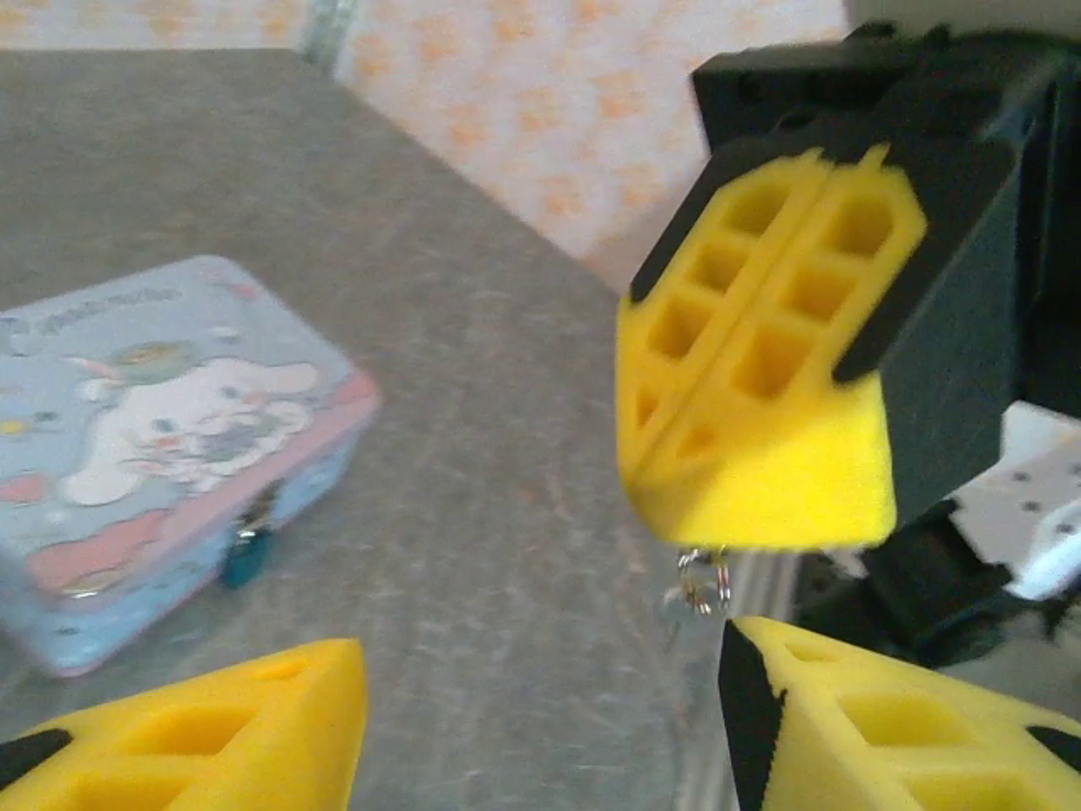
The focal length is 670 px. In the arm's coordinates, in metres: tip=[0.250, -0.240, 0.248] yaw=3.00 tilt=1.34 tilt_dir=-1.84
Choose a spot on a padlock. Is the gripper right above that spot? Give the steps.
Padlock: pixel (250, 555)
Spot straight below the gripper: below the image
Offset right in the image ≈ -0.043 m
Offset up in the image ≈ 0.140 m
Image right, in the arm's axes = (cos(yaw), sin(yaw)) = (cos(3.00), sin(3.00)) = (-0.990, 0.141)
Image up, in the arm's axes = (-sin(yaw), cos(yaw)) = (-0.141, -0.990)
Move = offset right × image right + offset up × image up = -0.043 × (-0.990, 0.141) + 0.140 × (-0.141, -0.990) = (0.023, -0.145) m
Target = tip + move = (0.250, -0.240) + (0.023, -0.145) = (0.273, -0.385) m
Length of the move = √(0.023² + (-0.145)²) = 0.147 m
Lined up (within 0.02 m)? 0.147 ≥ 0.02, so no
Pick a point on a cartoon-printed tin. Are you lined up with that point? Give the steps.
Cartoon-printed tin: pixel (169, 423)
Spot straight below the gripper: below the image
Offset right in the image ≈ -0.093 m
Offset up in the image ≈ 0.156 m
Image right, in the arm's axes = (cos(yaw), sin(yaw)) = (cos(3.00), sin(3.00)) = (-0.990, 0.141)
Image up, in the arm's axes = (-sin(yaw), cos(yaw)) = (-0.141, -0.990)
Move = offset right × image right + offset up × image up = -0.093 × (-0.990, 0.141) + 0.156 × (-0.141, -0.990) = (0.070, -0.168) m
Target = tip + move = (0.250, -0.240) + (0.070, -0.168) = (0.320, -0.408) m
Length of the move = √(0.070² + (-0.168)²) = 0.182 m
Lined up (within 0.02 m)? 0.182 ≥ 0.02, so no
